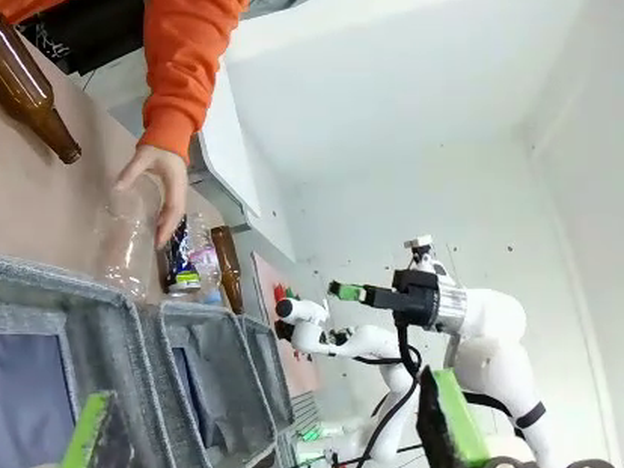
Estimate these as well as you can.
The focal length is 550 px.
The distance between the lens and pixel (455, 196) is 132.5in.
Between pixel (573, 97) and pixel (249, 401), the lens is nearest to pixel (249, 401).
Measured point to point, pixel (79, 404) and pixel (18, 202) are 8.3in apart.
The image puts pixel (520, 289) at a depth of 122.4in.
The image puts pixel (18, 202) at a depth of 19.2in.
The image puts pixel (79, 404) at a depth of 19.1in.
